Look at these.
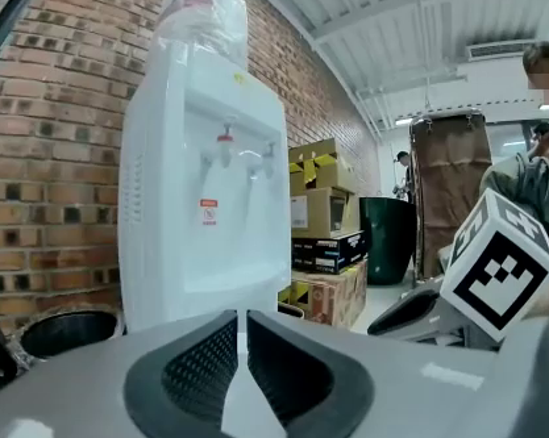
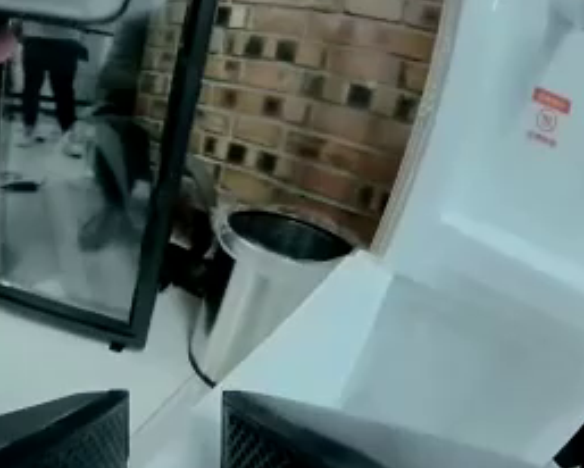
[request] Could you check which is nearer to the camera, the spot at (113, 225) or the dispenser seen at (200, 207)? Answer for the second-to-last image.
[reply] dispenser seen at (200, 207)
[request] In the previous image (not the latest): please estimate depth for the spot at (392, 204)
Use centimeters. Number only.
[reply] 139.6
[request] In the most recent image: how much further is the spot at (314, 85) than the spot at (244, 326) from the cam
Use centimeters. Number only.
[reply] 10.0
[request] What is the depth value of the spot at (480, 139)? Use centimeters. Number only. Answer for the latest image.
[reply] 28.0
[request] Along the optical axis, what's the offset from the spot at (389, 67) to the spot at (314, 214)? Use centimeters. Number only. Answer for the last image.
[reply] 10.7
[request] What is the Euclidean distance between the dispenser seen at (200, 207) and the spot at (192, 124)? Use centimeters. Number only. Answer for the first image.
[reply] 13.1
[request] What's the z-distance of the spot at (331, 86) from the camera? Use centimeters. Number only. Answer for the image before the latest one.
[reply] 224.9
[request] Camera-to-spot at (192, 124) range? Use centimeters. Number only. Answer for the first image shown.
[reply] 26.7
